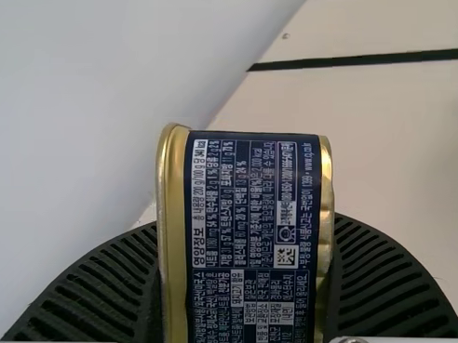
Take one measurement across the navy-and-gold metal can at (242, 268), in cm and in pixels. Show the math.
True size ≈ 4.6 cm
Edge pixels: (160, 270), (329, 266)
Size in the image = √((329 - 160)² + (270 - 266)²) = 169 px
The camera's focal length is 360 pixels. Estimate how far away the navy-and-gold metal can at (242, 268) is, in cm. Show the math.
Depth = focal length × true size / size in the image = 360 × 4.6 / 169 = 9.8 cm
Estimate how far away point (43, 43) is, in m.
0.41
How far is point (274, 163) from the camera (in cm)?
9.8
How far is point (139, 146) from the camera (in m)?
0.53
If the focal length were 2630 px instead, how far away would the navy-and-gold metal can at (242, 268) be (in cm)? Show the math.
Depth = focal length × true size / size in the image = 2630 × 4.6 / 169 = 71.6 cm
